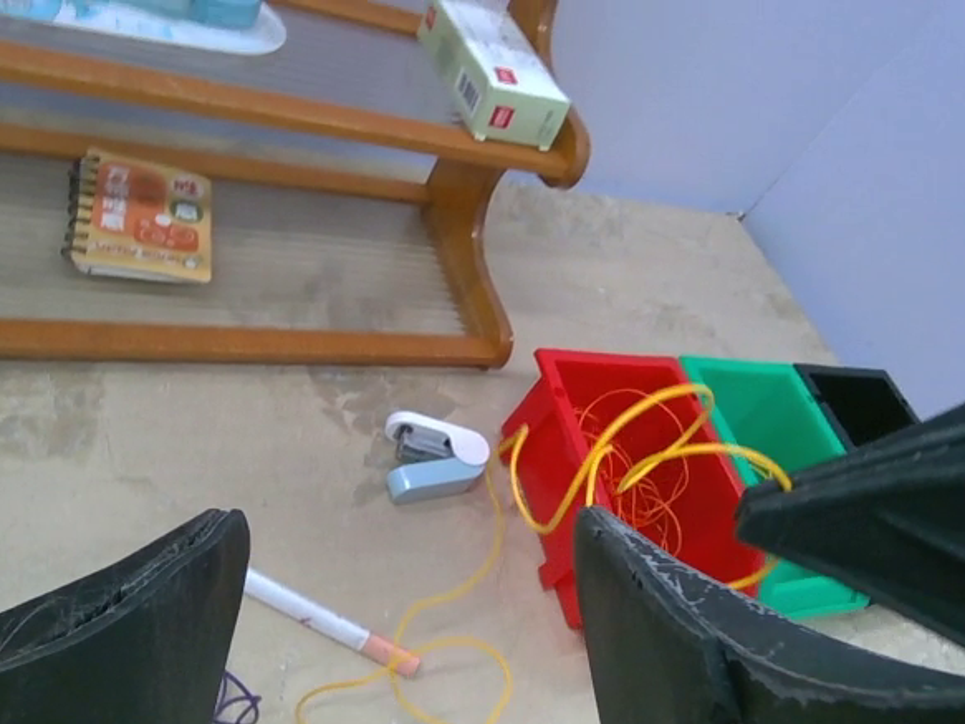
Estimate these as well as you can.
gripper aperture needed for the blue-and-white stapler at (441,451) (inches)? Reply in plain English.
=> To grasp the blue-and-white stapler at (441,451), the gripper must open about 2.3 inches.
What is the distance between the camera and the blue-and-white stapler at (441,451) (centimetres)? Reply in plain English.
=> From where the picture was taken, the blue-and-white stapler at (441,451) is about 44.3 centimetres away.
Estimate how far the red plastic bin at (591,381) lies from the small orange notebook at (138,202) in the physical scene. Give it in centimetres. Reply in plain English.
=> A string stretched from the small orange notebook at (138,202) to the red plastic bin at (591,381) would measure 31.8 centimetres.
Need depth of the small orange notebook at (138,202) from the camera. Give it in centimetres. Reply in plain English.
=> From the lens, the small orange notebook at (138,202) is about 45.8 centimetres away.
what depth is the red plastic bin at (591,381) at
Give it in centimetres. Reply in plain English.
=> In camera coordinates, the red plastic bin at (591,381) has a depth of 47.3 centimetres.
